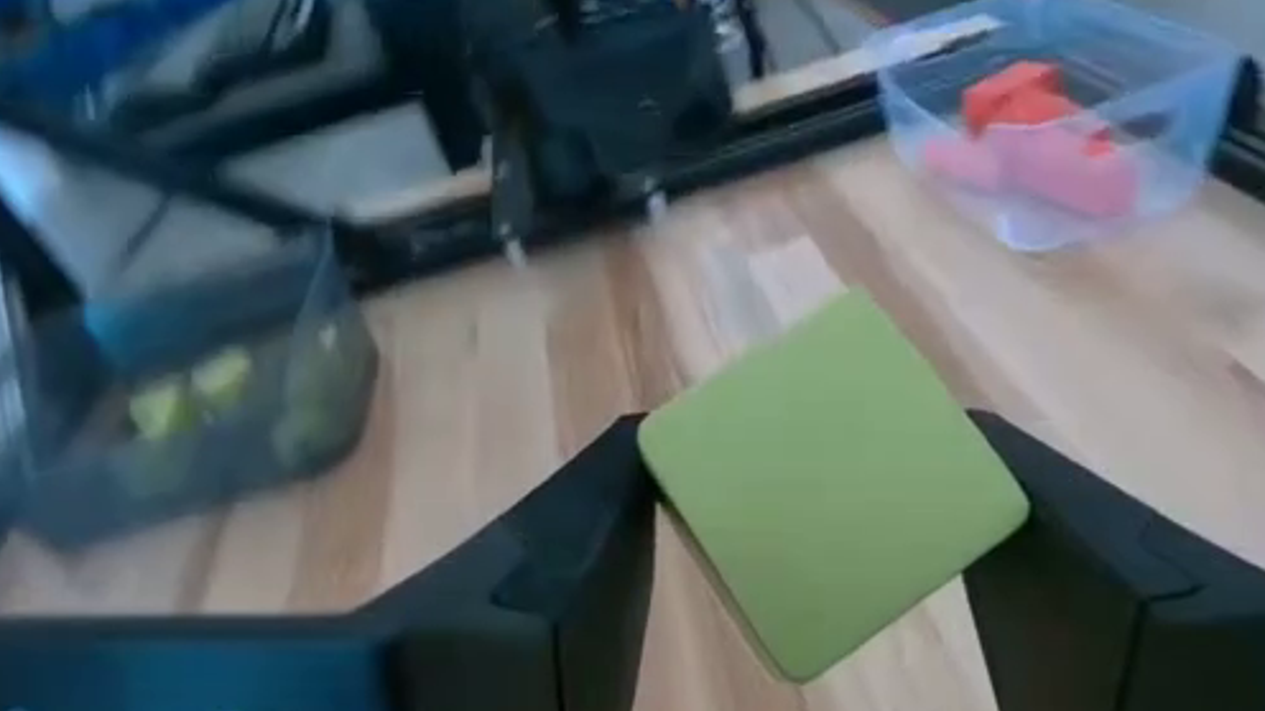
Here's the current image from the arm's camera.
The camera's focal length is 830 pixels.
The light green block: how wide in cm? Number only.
2.8
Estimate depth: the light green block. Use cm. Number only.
8.1
